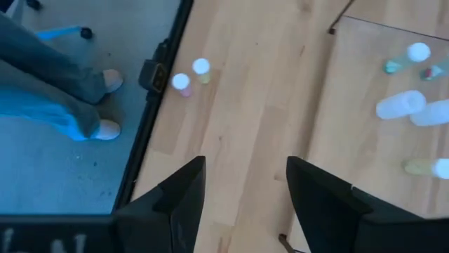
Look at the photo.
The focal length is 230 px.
**Could you tell me the side and height adjustment to line the gripper up with the yellowish bottle at 423,167 (inches)?**
right: 10.9, then down: 4.6

**Work out how far the gripper fingertips are from the white cap at 418,50. [inches] Number only.**
14.6

**Distance from the jaw tips to the yellowish bottle at 423,167 along the approach axis (inches)? Number only.**
7.4

